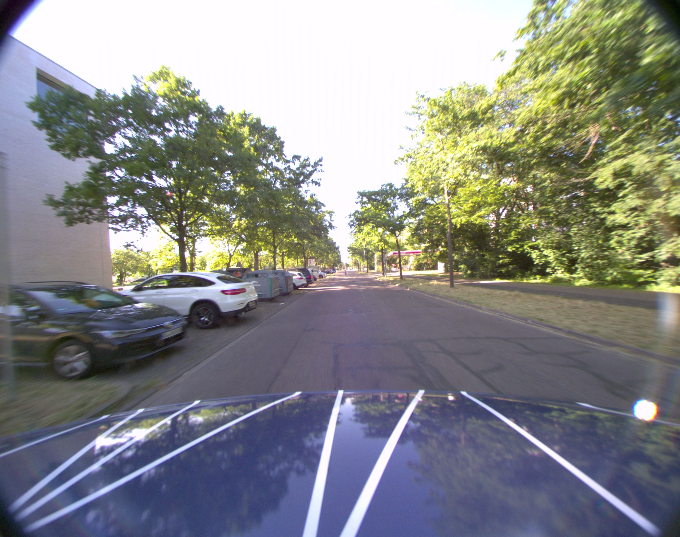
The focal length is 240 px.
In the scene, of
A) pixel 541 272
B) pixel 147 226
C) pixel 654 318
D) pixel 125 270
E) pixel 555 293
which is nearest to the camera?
pixel 654 318

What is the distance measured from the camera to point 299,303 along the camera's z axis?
12.4 m

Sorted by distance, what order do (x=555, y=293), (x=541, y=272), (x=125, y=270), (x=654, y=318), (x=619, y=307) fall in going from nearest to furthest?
(x=654, y=318) < (x=619, y=307) < (x=555, y=293) < (x=541, y=272) < (x=125, y=270)

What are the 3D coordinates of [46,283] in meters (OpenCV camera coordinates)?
(-18.67, 0.75, 15.14)

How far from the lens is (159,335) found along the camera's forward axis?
4.30m

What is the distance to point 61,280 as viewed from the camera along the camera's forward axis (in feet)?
52.1

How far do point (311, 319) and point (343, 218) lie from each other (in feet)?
69.4

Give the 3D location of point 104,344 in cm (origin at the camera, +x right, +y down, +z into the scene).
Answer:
(-366, 113, 369)

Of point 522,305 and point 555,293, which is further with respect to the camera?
point 555,293

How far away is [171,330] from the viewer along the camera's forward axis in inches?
182

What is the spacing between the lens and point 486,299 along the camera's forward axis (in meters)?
9.42

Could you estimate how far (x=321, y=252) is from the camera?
6181 centimetres

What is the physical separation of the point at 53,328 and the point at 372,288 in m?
15.2

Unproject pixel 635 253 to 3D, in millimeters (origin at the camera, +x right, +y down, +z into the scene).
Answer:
(12771, -750, 10362)

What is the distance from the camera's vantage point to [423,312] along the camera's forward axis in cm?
786

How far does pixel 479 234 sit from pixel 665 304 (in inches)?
548

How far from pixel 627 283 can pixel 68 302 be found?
19216 mm

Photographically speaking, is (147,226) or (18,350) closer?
(18,350)

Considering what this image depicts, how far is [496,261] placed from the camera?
19.0 meters

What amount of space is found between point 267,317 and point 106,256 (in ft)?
59.8

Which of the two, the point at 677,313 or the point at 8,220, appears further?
the point at 8,220

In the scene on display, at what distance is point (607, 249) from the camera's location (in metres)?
11.1

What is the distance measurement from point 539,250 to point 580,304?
44.2 feet
